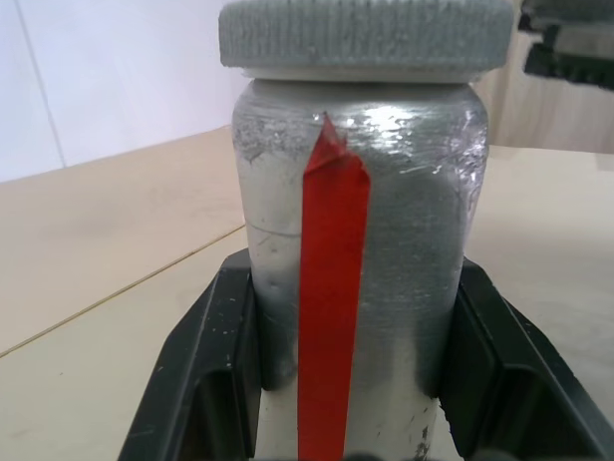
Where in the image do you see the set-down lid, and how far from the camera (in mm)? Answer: No set-down lid in view
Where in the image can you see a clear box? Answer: Clear box not visible
